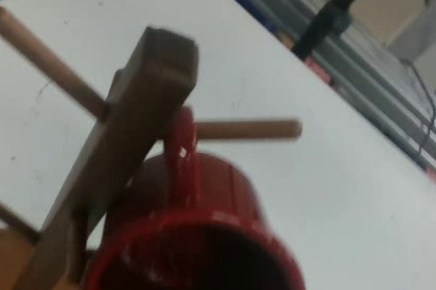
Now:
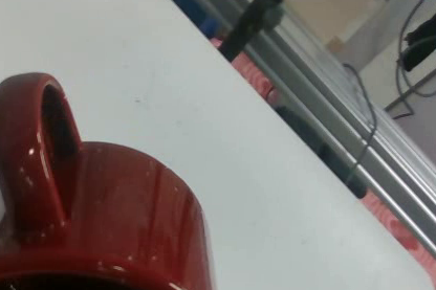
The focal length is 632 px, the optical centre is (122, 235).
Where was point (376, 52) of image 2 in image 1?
[427, 47]
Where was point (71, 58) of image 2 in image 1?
hidden
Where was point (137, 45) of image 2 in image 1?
[228, 56]
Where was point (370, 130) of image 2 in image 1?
[430, 117]
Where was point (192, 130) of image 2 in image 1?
hidden
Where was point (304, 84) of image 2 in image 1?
[366, 79]
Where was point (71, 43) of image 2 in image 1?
hidden
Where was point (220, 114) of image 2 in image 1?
[305, 111]
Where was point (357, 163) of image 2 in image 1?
[421, 148]
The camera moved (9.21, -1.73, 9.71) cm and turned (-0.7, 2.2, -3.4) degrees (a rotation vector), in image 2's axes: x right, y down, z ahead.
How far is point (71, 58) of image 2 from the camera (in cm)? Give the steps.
Same point in image 1: hidden, so can't triangulate
Depth ~ 60.7 cm
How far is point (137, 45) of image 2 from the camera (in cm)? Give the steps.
Same point in image 1: (228, 56)
Lens distortion: small
With the camera's turn undone = (228, 56) rotated by (0.7, -2.2, 3.4) degrees = (214, 55)
Shift in x = 214 - 137 = 77 px
Pixels from centre = 214 - 122 = 92 px
Depth = (focal length * move right - pixels from centre * move ahead) / shift = (632 * 9.21 - 92 * 9.71) / 77 = (5820.72 - 893.32) / 77 = 4927.4 / 77 = 64.0 cm
